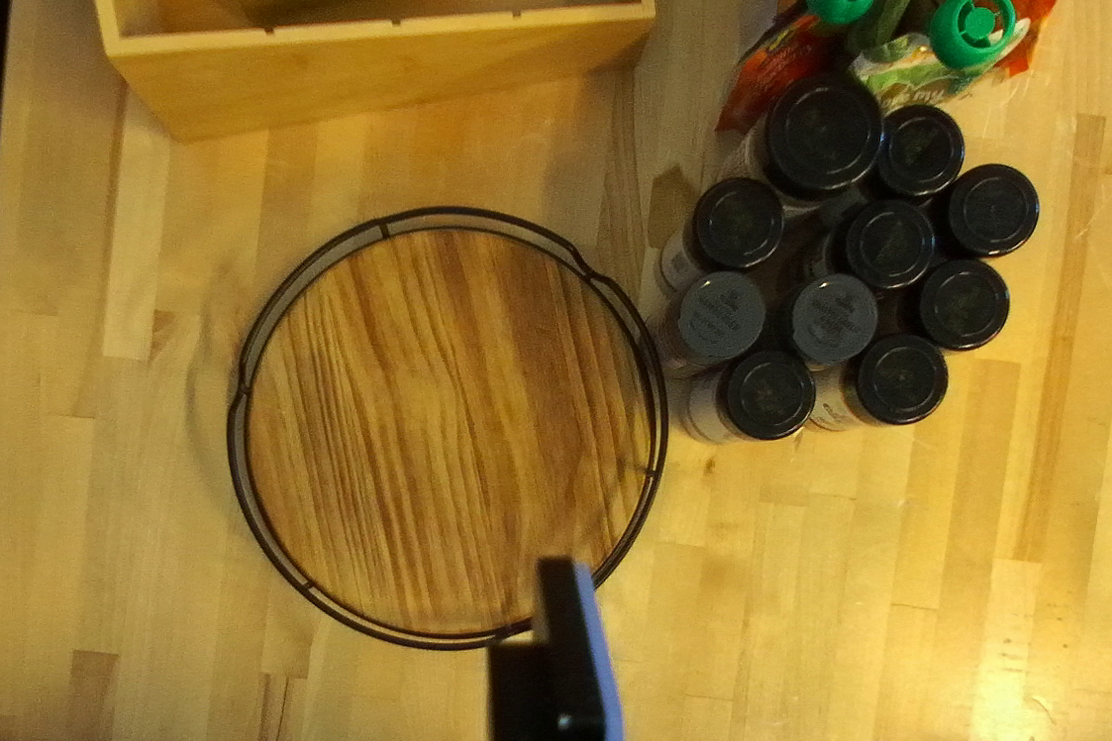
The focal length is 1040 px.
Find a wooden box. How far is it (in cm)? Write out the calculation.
Pixel: (495, 27)
Endpoints: (107, 52), (634, 52)
Size in pixels = 634 - 107 = 527 px
Actual size ~ 28.1 cm
Distance = focal length * actual size / size in pixels = 1040 * 28.1 / 527 = 55.5 cm
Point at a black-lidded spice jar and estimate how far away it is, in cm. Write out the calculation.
Pixel: (746, 402)
Endpoints: (745, 357), (750, 440)
Size in pixels = sqrt((750 - 745)**2 + (440 - 357)**2) = 83 px
Actual size ~ 4.0 cm
Distance = focal length * actual size / size in pixels = 1040 * 4.0 / 83 = 50.1 cm
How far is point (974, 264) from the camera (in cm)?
49.9
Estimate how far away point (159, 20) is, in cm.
57.9
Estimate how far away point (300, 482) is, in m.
0.590
